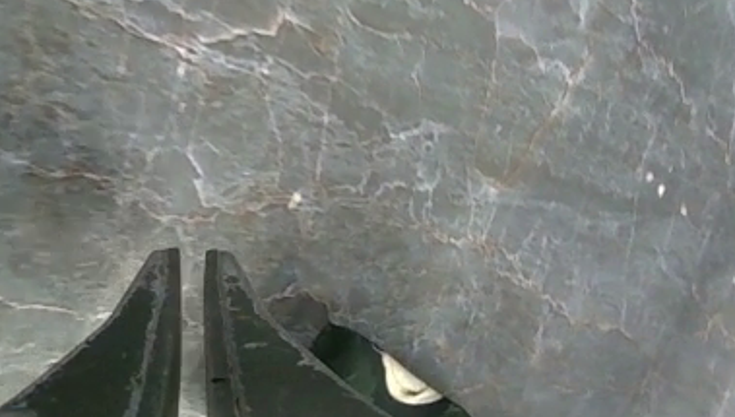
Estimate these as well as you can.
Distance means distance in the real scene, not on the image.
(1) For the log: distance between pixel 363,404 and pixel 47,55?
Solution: 9.2 cm
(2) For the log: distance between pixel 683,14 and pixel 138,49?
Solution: 15.6 cm
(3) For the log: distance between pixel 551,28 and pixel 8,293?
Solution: 14.2 cm
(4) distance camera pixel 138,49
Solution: 15.1 cm
